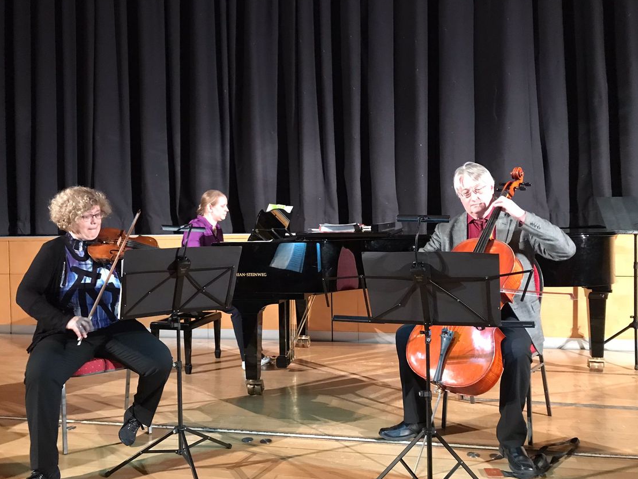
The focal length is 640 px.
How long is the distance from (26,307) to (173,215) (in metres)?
2.99

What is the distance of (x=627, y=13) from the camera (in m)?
4.46

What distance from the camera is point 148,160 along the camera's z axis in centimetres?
534

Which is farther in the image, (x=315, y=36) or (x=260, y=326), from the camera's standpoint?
(x=315, y=36)

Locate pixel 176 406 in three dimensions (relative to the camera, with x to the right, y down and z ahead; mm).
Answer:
(-738, 863, 3298)

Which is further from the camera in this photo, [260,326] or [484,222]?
[260,326]

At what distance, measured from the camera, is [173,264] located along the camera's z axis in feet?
7.69

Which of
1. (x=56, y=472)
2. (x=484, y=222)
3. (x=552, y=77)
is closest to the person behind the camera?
(x=56, y=472)

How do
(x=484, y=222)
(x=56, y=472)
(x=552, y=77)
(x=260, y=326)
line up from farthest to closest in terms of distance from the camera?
1. (x=552, y=77)
2. (x=260, y=326)
3. (x=484, y=222)
4. (x=56, y=472)

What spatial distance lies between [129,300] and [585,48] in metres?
3.81

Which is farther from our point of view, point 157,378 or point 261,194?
point 261,194

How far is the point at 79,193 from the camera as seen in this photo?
105 inches

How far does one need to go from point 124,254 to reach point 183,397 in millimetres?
1478

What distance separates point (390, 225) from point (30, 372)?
2260 mm

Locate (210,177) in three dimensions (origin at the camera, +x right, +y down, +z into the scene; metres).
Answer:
(-0.89, -0.51, 5.24)

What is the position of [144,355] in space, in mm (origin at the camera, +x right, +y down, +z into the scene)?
(-718, 475, 2623)

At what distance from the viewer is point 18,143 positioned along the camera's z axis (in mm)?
5656

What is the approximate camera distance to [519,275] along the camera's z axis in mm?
2463

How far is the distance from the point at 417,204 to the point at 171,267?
9.29 ft

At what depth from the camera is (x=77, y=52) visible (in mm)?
5581

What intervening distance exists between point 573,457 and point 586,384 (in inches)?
47.8

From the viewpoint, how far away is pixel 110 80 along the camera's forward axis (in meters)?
5.44

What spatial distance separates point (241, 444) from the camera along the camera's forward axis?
108 inches
